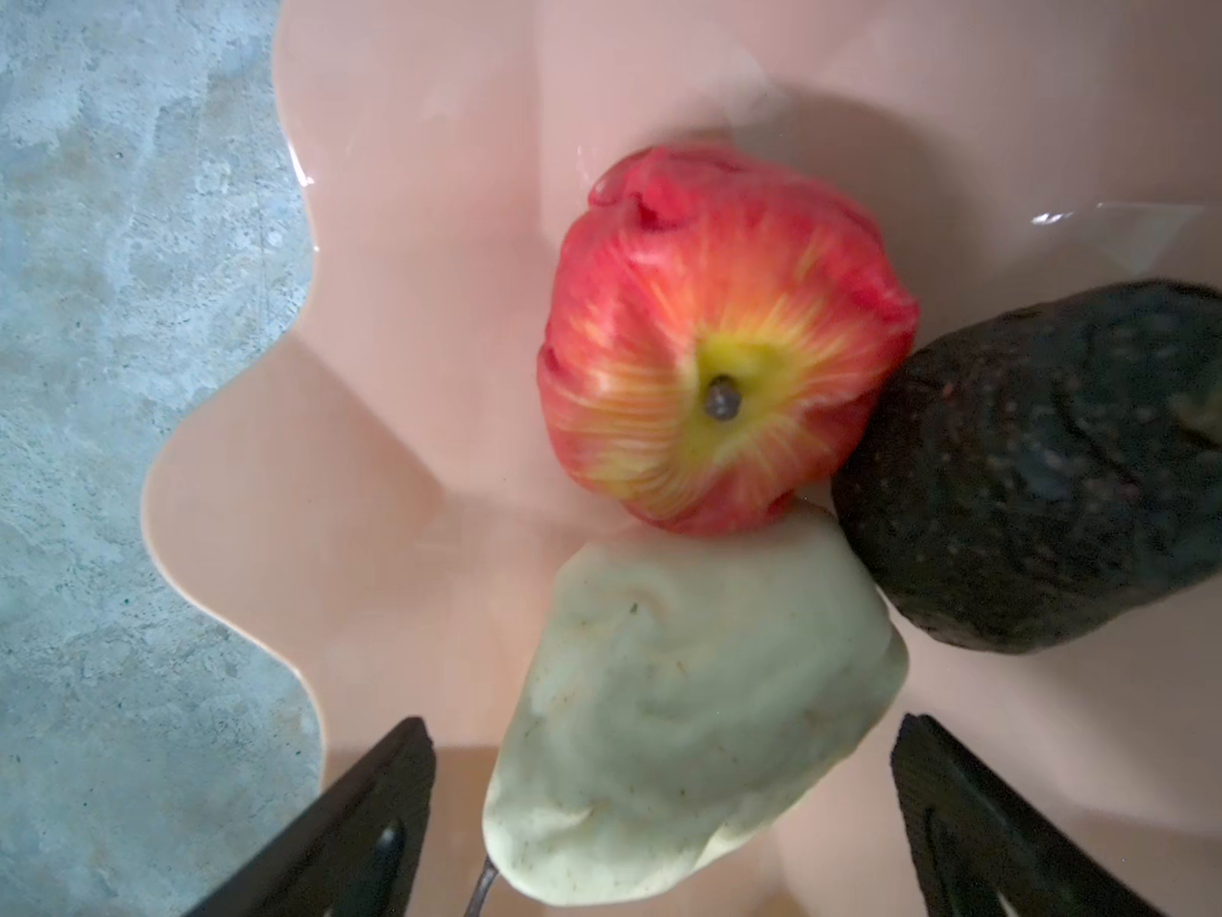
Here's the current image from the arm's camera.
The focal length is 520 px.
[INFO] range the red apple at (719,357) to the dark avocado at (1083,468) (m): 0.051
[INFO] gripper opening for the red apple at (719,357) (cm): 5.9
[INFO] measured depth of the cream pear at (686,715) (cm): 8.4
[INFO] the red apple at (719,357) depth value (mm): 79
